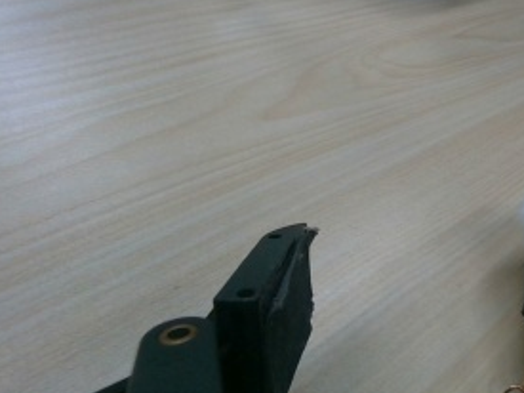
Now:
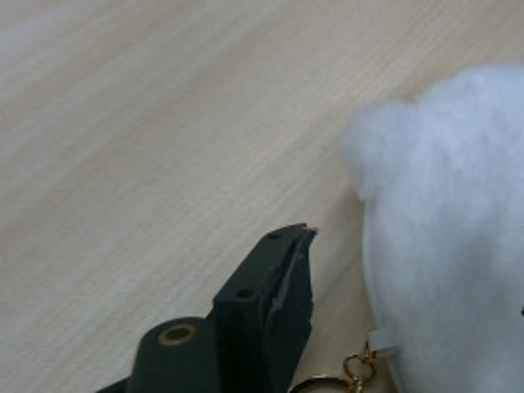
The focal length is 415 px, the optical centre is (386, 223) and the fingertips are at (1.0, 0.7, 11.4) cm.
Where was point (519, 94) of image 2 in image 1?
out of view
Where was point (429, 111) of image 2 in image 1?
out of view
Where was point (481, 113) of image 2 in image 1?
out of view
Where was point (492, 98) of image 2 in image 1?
out of view
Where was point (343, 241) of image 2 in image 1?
[497, 300]
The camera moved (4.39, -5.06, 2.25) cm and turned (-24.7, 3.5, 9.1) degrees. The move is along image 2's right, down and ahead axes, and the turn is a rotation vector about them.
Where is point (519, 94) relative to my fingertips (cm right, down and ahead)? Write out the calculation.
Same point in image 1: out of view, so can't triangulate
Estimated depth ≈ 13.1 cm
Right of the camera = (x - centre x) * depth / focal length = (519 - 386) * 13.1 / 415 = 4.2 cm
Down from the camera = (y - centre y) * depth / focal length = (94 - 223) * 13.1 / 415 = -4.1 cm
From the fingertips = (right, down, depth) - fingertips = (4.2, -4.1, 13.1) - (1.0, 0.7, 11.4) = (3.2, -4.8, 1.7) cm
Is that point where the fingertips would close? no
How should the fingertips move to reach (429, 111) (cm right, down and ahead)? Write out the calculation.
Same point in image 1: out of view, so can't triangulate
Estimated depth ≈ 12.5 cm
Right of the camera = (x - centre x) * depth / focal length = (429 - 386) * 12.5 / 415 = 1.3 cm
Down from the camera = (y - centre y) * depth / focal length = (111 - 223) * 12.5 / 415 = -3.4 cm
From the fingertips = (right, down, depth) - fingertips = (1.3, -3.4, 12.5) - (1.0, 0.7, 11.4) = (0.3, -4.1, 1.1) cm
Is that point where the fingertips would close? no
